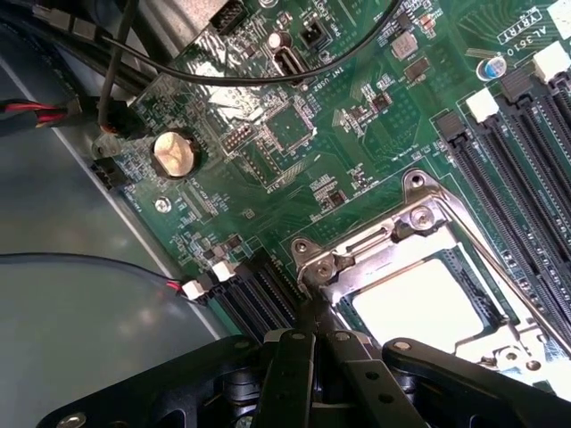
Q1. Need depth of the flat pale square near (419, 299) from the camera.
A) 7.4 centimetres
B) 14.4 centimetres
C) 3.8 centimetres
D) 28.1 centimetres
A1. B

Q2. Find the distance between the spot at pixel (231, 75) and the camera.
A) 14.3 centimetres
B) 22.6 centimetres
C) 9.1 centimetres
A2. A

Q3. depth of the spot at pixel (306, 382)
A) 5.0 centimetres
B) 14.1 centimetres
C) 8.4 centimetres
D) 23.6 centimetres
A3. C

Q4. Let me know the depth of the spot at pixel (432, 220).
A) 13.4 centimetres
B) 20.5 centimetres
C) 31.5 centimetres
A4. A

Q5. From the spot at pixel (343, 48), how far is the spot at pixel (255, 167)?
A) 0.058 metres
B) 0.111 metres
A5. A

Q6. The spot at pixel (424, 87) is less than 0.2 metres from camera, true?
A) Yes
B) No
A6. A

